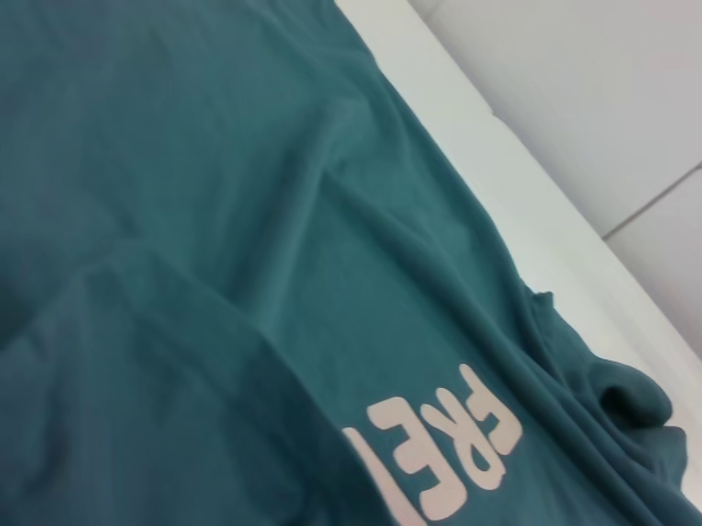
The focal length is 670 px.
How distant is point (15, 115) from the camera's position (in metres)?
0.26

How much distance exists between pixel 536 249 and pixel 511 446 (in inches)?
11.40

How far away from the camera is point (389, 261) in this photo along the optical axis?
1.257 ft

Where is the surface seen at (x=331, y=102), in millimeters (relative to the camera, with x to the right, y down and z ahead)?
(-8, -113, 459)

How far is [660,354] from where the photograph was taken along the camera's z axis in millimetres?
650

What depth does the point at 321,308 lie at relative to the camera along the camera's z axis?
0.31 meters

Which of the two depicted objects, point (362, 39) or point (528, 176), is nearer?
point (362, 39)

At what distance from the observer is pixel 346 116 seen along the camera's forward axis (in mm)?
446

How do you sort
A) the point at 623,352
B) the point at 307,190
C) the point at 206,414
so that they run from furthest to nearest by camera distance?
the point at 623,352, the point at 307,190, the point at 206,414

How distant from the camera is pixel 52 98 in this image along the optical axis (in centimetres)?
27.8

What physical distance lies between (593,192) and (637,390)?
42.9cm

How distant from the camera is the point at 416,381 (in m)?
0.33

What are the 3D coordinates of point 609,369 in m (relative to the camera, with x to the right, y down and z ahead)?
(0.174, 0.068, 0.443)

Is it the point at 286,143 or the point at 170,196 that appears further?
the point at 286,143

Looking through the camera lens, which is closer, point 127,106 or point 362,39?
point 127,106

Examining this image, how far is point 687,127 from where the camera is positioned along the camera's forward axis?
75.5 centimetres

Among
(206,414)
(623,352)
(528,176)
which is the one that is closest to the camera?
(206,414)

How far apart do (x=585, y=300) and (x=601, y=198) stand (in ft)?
0.86

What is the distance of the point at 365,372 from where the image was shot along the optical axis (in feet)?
0.99

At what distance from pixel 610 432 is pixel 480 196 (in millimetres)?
248

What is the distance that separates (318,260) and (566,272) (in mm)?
354

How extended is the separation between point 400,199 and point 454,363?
128 mm

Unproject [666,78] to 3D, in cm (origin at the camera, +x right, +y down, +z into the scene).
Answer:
(36.4, -21.4, 76.3)
